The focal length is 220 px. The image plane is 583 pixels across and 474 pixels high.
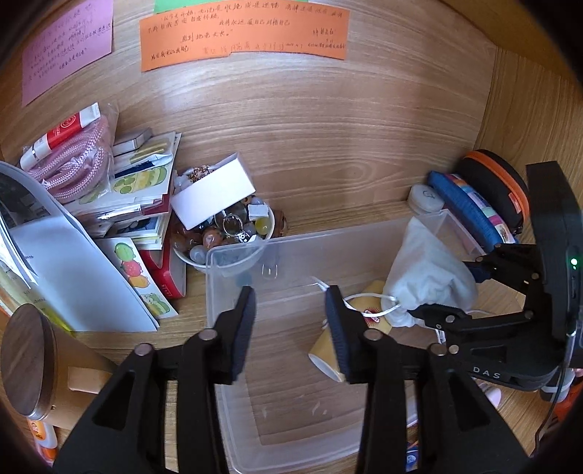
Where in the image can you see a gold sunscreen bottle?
[328, 350]

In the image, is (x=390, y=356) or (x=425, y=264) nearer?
(x=390, y=356)

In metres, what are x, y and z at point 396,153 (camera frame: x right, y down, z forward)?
(0.155, -0.122, 0.287)

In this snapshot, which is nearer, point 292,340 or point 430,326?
point 430,326

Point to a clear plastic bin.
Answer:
[233,263]

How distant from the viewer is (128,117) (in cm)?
15.8

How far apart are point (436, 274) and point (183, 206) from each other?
0.211 m

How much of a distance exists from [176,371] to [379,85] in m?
0.311

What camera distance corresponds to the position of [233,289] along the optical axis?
213 millimetres

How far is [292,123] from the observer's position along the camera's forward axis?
0.734 feet

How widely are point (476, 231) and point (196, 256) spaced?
36.3cm

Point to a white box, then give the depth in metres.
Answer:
[213,193], 0.176 metres

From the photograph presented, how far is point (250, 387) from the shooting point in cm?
15.6

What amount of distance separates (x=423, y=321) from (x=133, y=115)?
1.068 ft

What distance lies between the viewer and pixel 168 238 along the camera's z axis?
0.191 metres

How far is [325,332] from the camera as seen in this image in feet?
0.564

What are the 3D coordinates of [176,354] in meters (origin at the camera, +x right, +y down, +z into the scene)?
(-0.046, 0.047, 0.071)

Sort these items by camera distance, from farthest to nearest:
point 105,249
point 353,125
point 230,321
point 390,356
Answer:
point 353,125, point 105,249, point 230,321, point 390,356

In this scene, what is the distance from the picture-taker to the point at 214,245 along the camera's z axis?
0.188m

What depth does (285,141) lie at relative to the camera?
236mm
